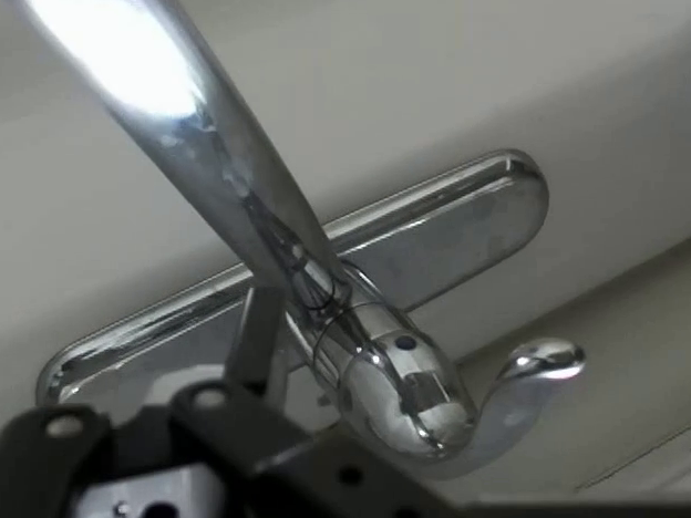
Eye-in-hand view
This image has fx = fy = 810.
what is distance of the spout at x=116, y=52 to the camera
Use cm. 17.1 cm
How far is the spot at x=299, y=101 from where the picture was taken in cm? 42.5 cm
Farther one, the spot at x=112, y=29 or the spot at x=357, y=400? the spot at x=357, y=400
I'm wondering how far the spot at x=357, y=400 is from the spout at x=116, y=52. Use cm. 17.6 cm
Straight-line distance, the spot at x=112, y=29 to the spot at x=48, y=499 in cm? 10.5 cm
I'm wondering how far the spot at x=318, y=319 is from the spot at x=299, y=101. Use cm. 14.9 cm
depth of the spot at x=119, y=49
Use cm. 17.1 cm
